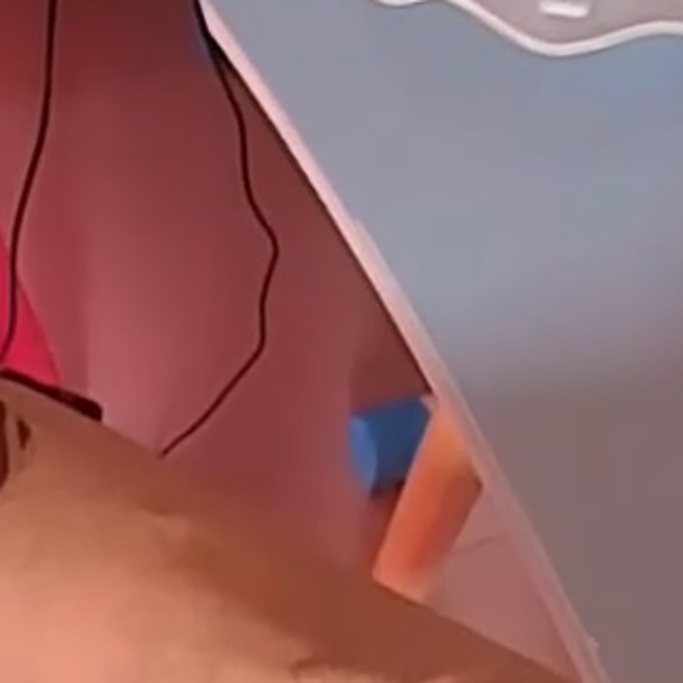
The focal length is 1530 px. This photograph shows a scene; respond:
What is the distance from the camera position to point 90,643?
0.26 meters

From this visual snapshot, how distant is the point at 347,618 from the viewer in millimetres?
250

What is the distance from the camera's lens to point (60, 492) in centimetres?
27.5

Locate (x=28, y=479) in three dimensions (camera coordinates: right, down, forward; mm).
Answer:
(-55, 24, 276)

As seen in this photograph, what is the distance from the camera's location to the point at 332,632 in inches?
9.77

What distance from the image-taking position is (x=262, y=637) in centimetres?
25.0

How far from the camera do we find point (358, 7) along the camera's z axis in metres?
0.38

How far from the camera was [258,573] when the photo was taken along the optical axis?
259 millimetres

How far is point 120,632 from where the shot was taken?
0.850ft

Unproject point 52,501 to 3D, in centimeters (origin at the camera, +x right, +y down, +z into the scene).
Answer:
(-5.1, 2.8, 27.4)

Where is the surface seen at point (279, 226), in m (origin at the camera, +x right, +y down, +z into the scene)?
(-0.039, -0.073, 0.963)

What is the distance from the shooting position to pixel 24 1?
1595 millimetres
